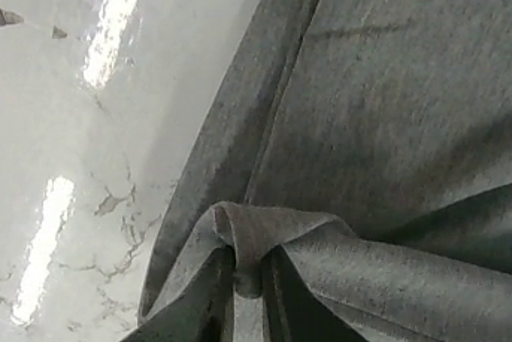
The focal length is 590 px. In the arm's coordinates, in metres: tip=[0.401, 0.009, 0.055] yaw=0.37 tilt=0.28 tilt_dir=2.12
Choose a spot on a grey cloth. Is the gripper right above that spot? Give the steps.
Grey cloth: pixel (475, 73)
Going straight down, the gripper lands at: (246, 260)
Gap right in the image ≈ 0.061 m
Gap up in the image ≈ 0.034 m
Image right, in the arm's axes = (cos(yaw), sin(yaw)) = (cos(0.37), sin(0.37)) = (0.932, 0.362)
Image up, in the arm's axes = (-sin(yaw), cos(yaw)) = (-0.362, 0.932)
Move = gap right * image right + gap up * image up = 0.061 * (0.932, 0.362) + 0.034 * (-0.362, 0.932) = (0.045, 0.054) m
Target = tip + move = (0.401, 0.009) + (0.045, 0.054) = (0.446, 0.063) m
Length of the move = sqrt(0.045^2 + 0.054^2) = 0.070 m
Lined up (within 0.02 m)? 0.070 >= 0.02, so no
